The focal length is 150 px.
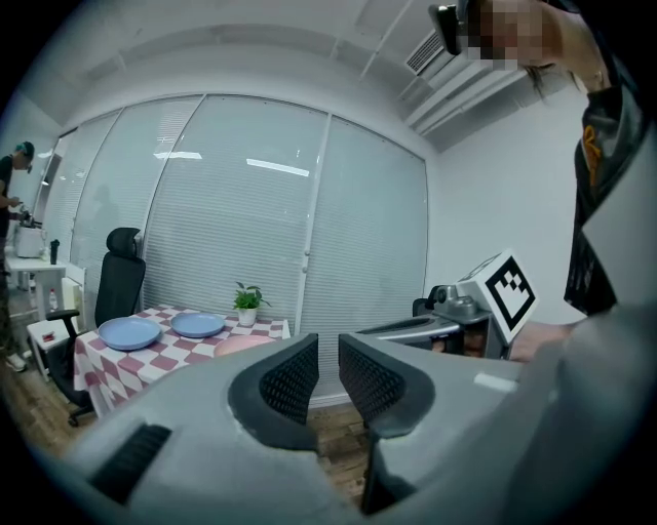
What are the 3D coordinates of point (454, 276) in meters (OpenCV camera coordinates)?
(1.057, 0.140, 1.098)

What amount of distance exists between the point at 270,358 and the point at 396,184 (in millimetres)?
1507

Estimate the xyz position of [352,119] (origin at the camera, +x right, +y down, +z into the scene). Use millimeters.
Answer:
(210, -1258, 1093)

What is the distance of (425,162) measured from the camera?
4.492 feet

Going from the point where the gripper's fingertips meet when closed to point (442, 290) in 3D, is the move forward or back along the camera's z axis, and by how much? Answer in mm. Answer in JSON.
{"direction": "forward", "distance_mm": 70}

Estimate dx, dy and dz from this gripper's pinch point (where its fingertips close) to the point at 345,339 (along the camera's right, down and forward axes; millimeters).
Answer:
(3, 1, -11)

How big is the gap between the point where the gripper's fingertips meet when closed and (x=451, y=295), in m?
0.155

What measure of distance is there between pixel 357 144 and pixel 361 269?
41.31 inches

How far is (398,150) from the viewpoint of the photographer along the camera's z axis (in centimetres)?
127.0

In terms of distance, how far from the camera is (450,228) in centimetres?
120.1

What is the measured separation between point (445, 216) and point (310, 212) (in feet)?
4.185

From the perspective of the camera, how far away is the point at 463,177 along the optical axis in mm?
1118

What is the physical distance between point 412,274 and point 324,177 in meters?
1.054

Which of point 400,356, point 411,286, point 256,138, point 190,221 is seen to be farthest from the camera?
point 411,286

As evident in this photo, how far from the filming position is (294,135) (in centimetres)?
95.1

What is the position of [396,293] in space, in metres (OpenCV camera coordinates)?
(0.551, 0.277, 1.187)

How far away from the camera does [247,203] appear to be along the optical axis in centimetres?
86.6

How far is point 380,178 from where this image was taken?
1173 mm

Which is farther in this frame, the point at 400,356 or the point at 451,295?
the point at 451,295

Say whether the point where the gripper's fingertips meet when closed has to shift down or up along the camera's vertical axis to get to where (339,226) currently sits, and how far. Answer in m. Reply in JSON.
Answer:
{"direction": "up", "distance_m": 0.286}

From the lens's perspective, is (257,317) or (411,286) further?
(411,286)

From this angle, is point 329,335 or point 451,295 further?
point 329,335

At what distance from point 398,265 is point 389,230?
0.964ft

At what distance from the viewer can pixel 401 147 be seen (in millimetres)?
1280

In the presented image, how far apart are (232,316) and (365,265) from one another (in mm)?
934

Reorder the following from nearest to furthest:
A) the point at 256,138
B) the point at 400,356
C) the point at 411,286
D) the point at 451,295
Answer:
1. the point at 400,356
2. the point at 451,295
3. the point at 256,138
4. the point at 411,286

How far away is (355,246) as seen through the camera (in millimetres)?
1078
